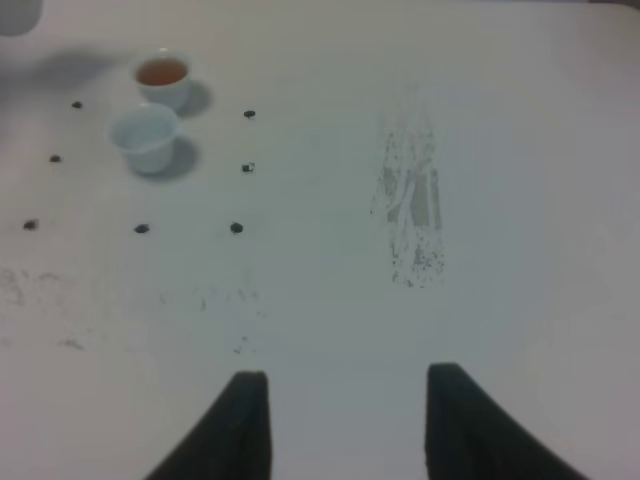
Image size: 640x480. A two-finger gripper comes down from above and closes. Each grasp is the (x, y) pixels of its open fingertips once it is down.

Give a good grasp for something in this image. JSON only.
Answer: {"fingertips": [[101, 164], [197, 141]]}

